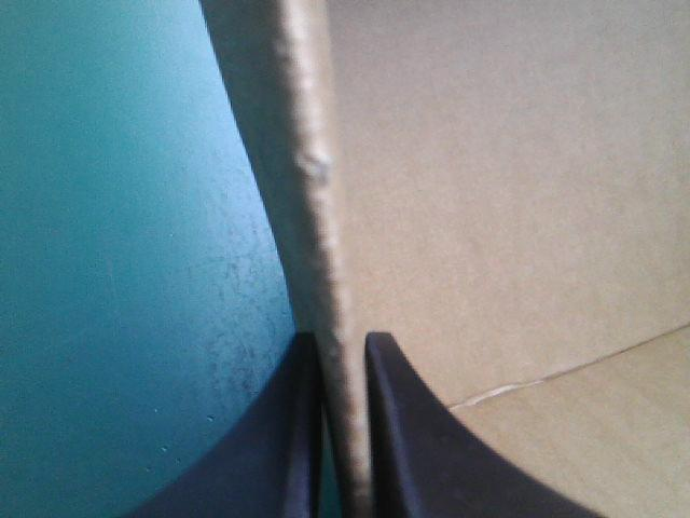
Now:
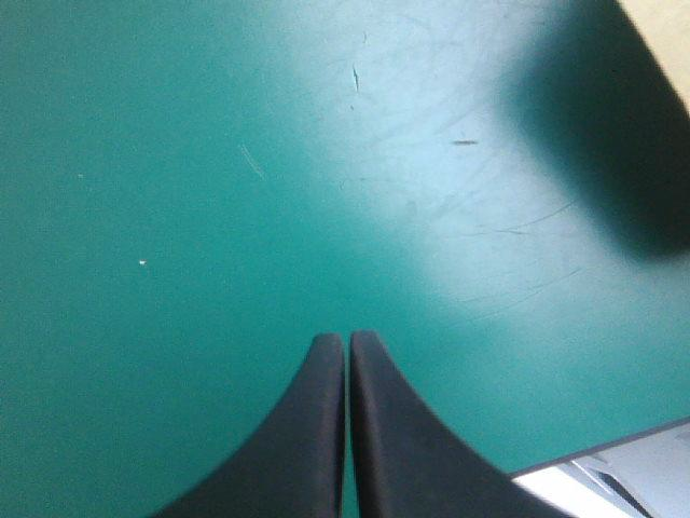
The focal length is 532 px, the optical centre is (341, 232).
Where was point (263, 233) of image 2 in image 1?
out of view
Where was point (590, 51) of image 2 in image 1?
out of view
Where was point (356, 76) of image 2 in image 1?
out of view
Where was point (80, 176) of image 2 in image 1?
out of view
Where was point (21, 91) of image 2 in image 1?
out of view
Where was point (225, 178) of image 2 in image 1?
out of view
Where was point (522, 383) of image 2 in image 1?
out of view
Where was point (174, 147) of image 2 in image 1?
out of view
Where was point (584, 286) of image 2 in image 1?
out of view
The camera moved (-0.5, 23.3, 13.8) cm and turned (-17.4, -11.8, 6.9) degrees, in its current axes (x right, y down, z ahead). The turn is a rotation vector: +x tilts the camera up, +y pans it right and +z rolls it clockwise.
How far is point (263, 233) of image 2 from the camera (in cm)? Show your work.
Same point in image 1: out of view, so can't triangulate
Depth ≈ 21.1 cm
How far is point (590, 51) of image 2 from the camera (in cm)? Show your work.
Same point in image 1: out of view, so can't triangulate
Depth ≈ 19.8 cm
